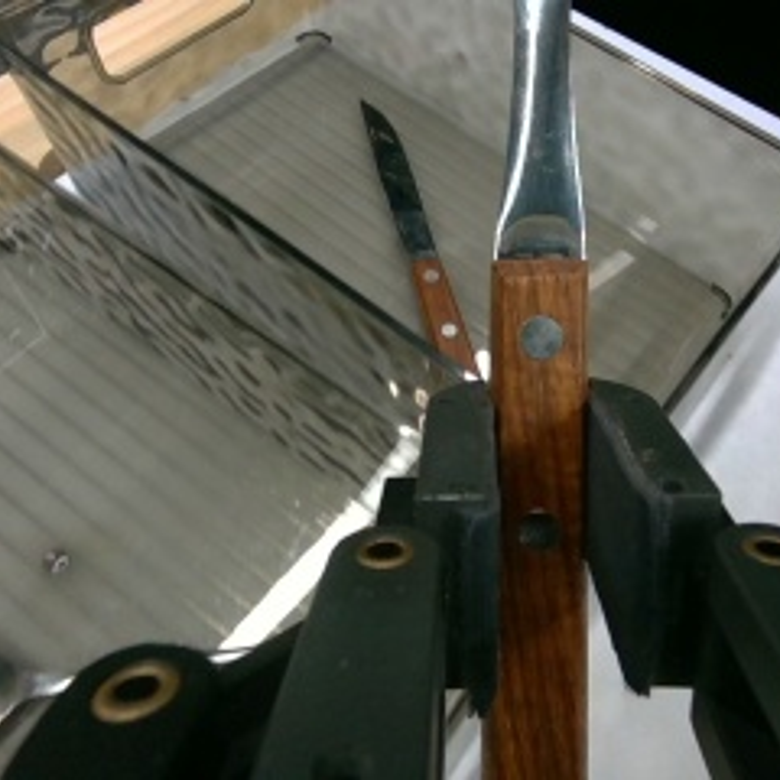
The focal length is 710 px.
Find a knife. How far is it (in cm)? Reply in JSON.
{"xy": [537, 719], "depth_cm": 8.8}
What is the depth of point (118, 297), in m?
0.244
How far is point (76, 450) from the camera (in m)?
0.246
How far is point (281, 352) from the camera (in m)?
0.190
